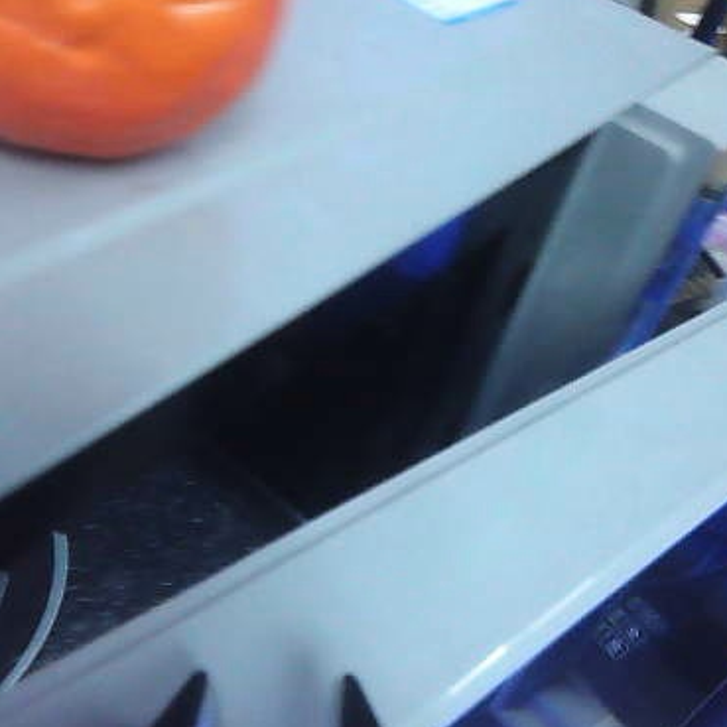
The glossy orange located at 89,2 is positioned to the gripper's left.
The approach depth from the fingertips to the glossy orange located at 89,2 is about 8.1 cm.
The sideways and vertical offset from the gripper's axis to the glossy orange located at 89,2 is 3.4 cm left and 5.6 cm up.
